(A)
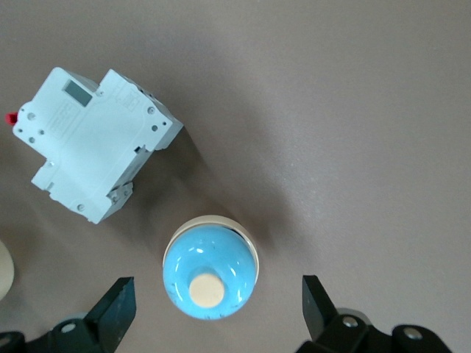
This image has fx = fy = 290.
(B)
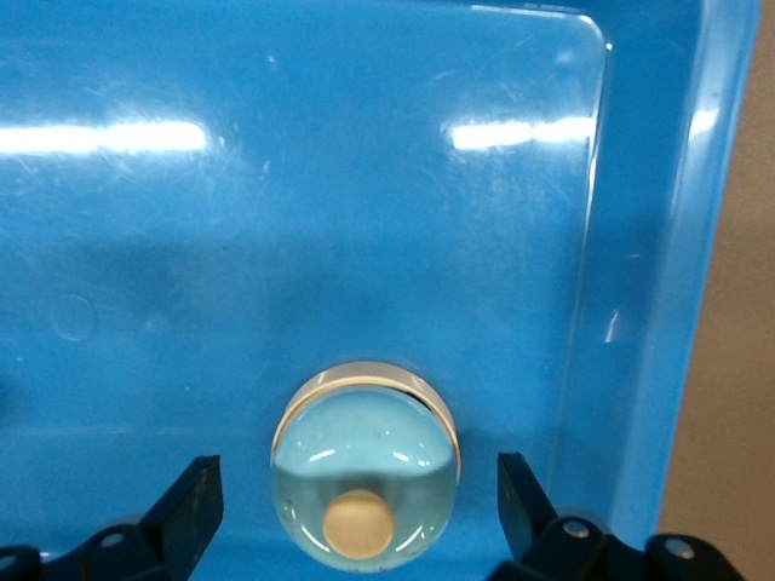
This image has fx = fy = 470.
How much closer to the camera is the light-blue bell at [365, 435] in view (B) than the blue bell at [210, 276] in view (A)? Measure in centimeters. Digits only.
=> 2.7
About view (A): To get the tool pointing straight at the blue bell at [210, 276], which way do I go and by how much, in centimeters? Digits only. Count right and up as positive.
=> (-0.4, 0.5)
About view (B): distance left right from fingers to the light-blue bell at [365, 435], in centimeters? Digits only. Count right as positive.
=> 0.3
